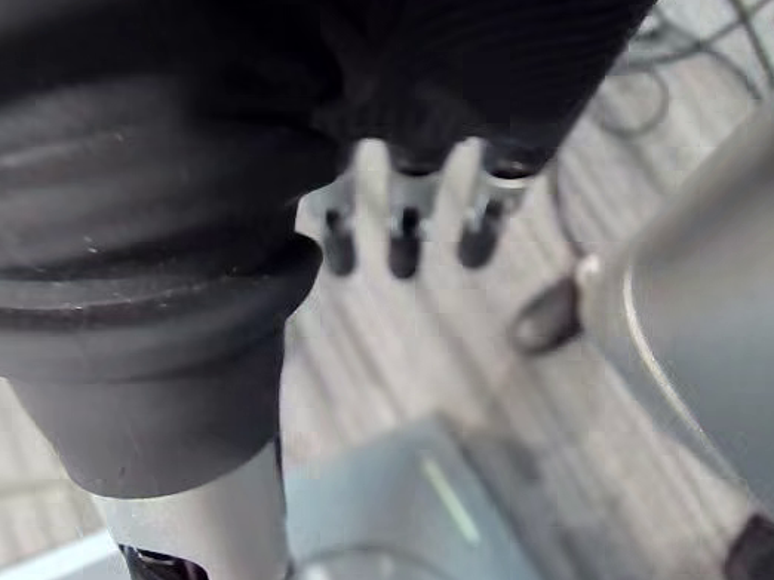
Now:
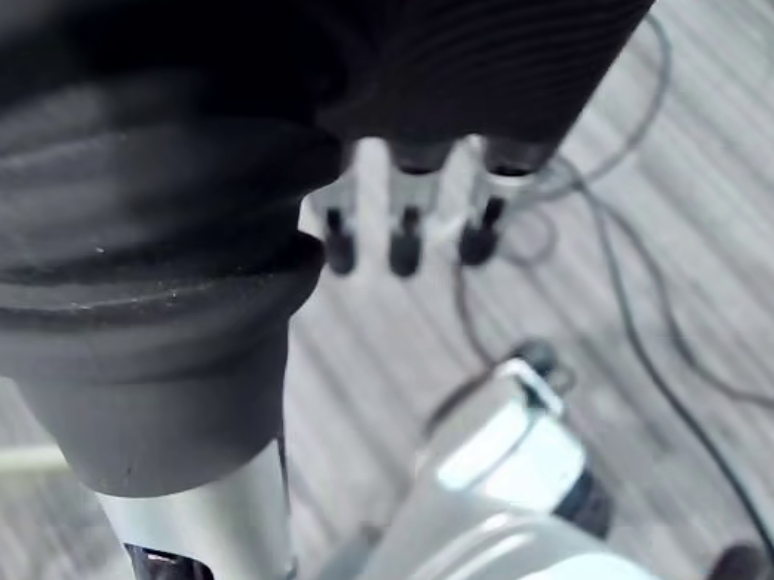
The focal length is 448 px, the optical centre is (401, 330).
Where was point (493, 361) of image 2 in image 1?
[580, 250]
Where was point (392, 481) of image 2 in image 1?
[470, 361]
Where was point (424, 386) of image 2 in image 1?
[508, 271]
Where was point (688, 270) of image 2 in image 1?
out of view
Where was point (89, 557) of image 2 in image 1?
hidden
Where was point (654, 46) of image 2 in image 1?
out of view
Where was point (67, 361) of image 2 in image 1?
on the gripper
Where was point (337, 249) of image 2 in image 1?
on the gripper
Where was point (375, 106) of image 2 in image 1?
on the gripper
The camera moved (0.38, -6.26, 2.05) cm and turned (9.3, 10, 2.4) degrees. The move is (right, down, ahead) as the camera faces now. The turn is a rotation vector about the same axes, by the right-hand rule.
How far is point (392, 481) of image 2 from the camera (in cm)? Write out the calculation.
Same point in image 1: (470, 361)
Lens distortion: small
Corrected for the turn = (470, 361) rotated by (-9.3, -10, -2.4) degrees = (395, 434)
Parallax in y = 434 - 481 = -47 px
Pixels from centre = 434 - 330 = 104 px
Depth = (focal length * move down - pixels from centre * move ahead) / parallax = (448 * (-6.26) - 104 * 2.05) / (-47) = (-2804.48 - 213.2) / (-47) = -3017.68 / (-47) = 64.2 cm
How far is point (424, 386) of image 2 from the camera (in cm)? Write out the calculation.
Same point in image 1: (508, 271)
Lens distortion: small
Corrected for the turn = (508, 271) rotated by (-9.3, -10, -2.4) degrees = (426, 342)
Parallax in y = 342 - 386 = -44 px
Pixels from centre = 342 - 330 = 12 px
Depth = (focal length * move down - pixels from centre * move ahead) / parallax = (448 * (-6.26) - 12 * 2.05) / (-44) = (-2804.48 - 24.6) / (-44) = -2829.08 / (-44) = 64.3 cm
